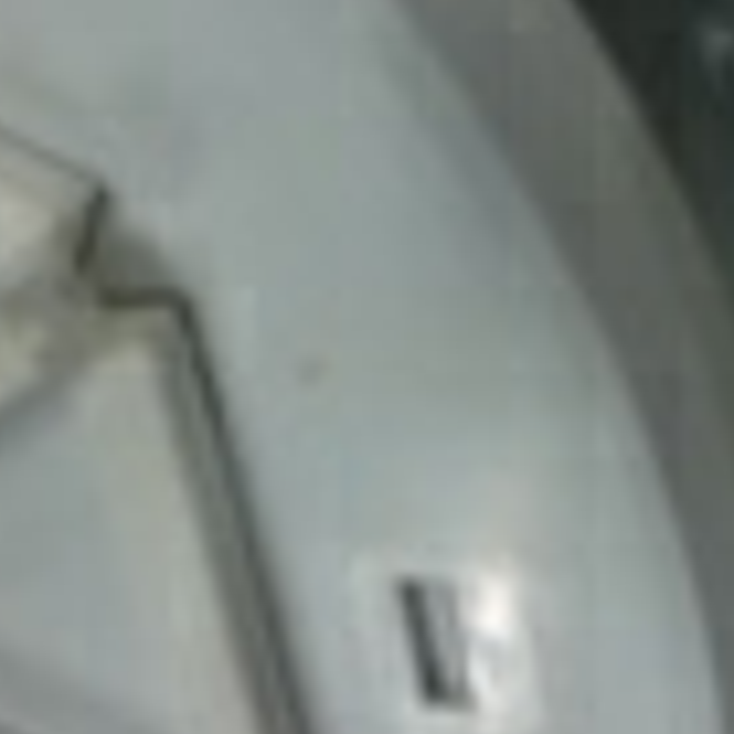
sensor-to-pixel x=69, y=547 distance: 17.9 cm.
pixel x=90, y=558 camera distance: 17.9 cm.
depth of pixel x=632, y=707: 15.8 cm.
pixel x=132, y=484 range from camera: 16.1 cm.
pixel x=388, y=367 depth: 15.2 cm.
lens-to-pixel x=441, y=324 distance: 14.7 cm.
